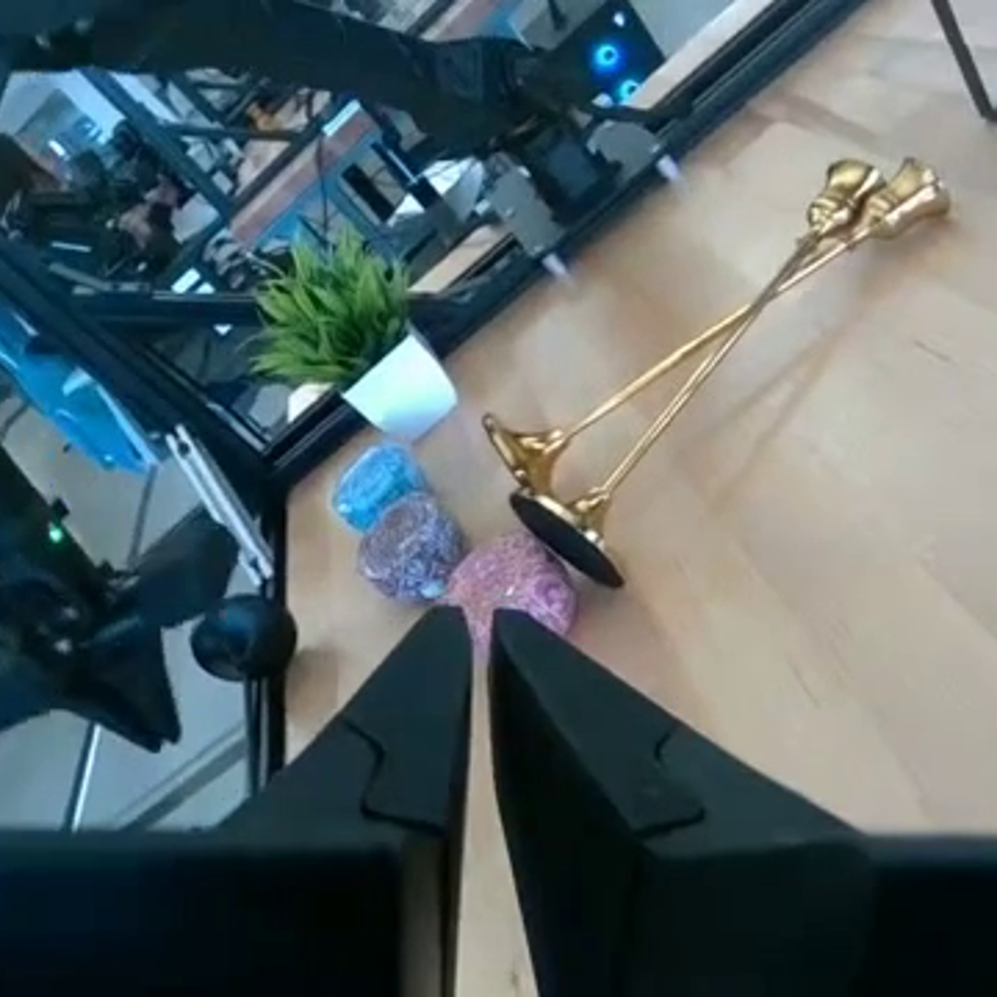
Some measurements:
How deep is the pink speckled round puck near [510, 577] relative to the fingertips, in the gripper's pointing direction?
Something like 287 mm.

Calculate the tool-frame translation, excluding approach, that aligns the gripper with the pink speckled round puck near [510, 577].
Move 41 mm to the right and 131 mm down.

